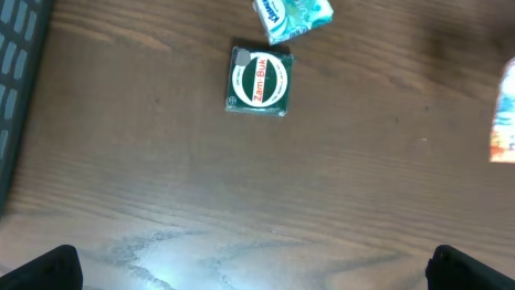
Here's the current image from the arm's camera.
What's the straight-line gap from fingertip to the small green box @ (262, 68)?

28.8 centimetres.

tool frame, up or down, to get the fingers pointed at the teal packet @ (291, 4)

Up.

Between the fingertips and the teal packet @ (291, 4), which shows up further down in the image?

The fingertips.

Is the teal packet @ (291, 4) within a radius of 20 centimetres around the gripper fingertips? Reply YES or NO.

NO.

